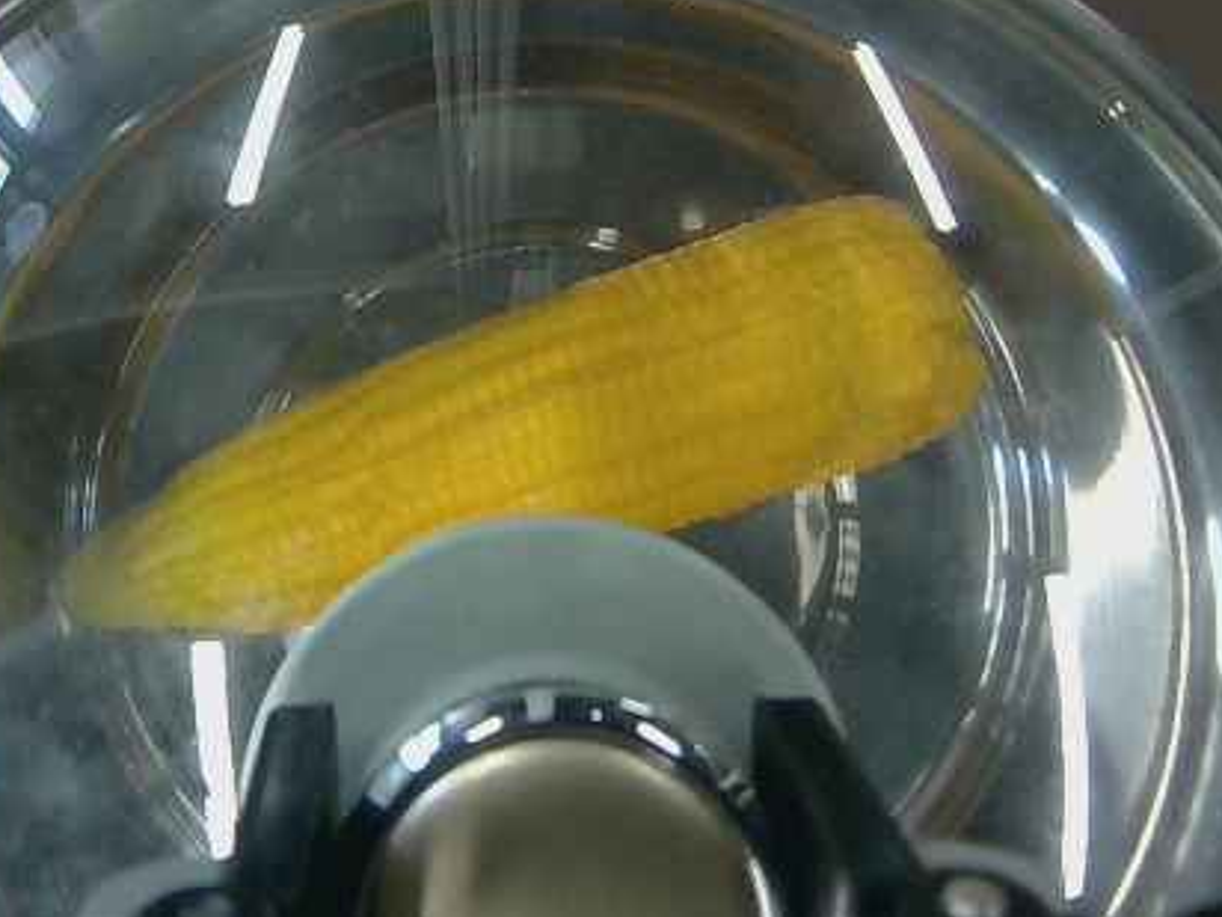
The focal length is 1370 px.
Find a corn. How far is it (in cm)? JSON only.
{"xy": [582, 419], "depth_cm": 24.3}
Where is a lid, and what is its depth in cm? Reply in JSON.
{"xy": [464, 152], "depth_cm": 26.5}
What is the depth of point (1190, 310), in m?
0.204
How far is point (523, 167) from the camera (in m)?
0.268
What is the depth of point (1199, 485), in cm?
21.2
